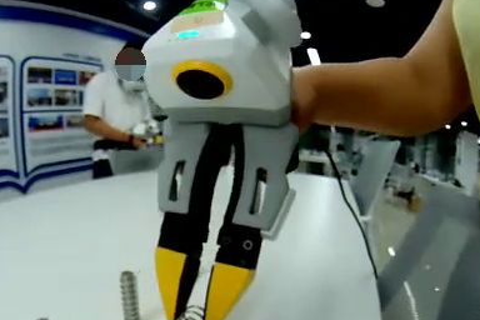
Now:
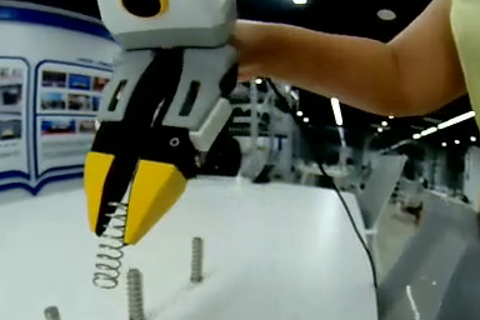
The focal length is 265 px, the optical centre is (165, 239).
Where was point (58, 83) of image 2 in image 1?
[44, 79]
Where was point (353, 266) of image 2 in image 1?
[352, 256]
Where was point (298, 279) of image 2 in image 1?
[296, 272]
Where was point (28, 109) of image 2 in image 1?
[14, 107]
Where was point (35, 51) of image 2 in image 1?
[20, 48]
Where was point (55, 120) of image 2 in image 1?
[42, 117]
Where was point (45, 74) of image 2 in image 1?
[31, 70]
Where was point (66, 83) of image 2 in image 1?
[52, 78]
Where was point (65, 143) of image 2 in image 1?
[53, 139]
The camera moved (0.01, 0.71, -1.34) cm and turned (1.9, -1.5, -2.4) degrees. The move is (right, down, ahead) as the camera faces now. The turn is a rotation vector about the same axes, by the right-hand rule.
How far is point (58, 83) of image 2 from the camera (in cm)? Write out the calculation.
Match in image 1: (44, 79)
Lens distortion: too large to triangulate
Depth: about 197.3 cm
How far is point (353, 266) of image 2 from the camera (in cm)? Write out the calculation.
Match in image 1: (352, 256)
Lens distortion: too large to triangulate
Depth: about 36.6 cm
